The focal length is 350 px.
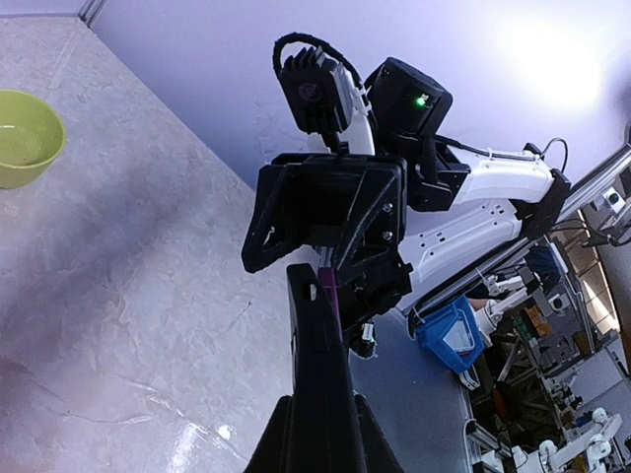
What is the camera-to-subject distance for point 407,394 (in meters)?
0.580

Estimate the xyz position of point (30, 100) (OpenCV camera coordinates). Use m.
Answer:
(-0.294, -0.141, 0.252)

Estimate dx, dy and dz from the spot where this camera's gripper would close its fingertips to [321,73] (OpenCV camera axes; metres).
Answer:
(0.002, -0.143, 0.088)

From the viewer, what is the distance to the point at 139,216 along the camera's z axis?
369mm

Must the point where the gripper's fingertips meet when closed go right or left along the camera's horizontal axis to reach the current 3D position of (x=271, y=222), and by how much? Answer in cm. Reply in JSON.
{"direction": "left", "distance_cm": 2.9}

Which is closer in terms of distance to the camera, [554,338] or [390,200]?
[390,200]

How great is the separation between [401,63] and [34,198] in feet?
1.205

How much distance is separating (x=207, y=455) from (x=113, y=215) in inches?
10.36

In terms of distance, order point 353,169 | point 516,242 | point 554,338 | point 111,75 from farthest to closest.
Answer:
point 554,338 > point 516,242 > point 111,75 > point 353,169

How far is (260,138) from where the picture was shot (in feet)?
2.159

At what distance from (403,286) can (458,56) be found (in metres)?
0.424

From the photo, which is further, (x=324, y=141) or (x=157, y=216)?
(x=157, y=216)

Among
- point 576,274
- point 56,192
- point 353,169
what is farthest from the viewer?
point 576,274

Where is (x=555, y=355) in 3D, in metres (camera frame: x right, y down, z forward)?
(2.551, 1.261, 2.967)

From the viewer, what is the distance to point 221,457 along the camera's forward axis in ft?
0.857

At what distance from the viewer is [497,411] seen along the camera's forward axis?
233.5cm

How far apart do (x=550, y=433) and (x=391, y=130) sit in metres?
3.443

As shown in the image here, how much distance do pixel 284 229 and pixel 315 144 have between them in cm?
6.8

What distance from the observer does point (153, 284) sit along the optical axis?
1.082 feet

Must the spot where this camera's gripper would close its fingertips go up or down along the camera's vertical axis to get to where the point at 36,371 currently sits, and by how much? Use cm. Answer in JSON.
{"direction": "down", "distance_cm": 4.8}

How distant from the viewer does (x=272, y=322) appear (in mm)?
440

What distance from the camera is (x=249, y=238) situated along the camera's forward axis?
0.672ft

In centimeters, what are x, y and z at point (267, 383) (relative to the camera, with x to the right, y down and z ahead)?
(-5.5, 16.5, 36.6)

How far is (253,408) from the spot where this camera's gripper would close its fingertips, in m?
0.274

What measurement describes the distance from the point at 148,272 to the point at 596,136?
0.851 m

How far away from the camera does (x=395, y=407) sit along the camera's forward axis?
523mm

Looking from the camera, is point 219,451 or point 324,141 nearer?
point 324,141
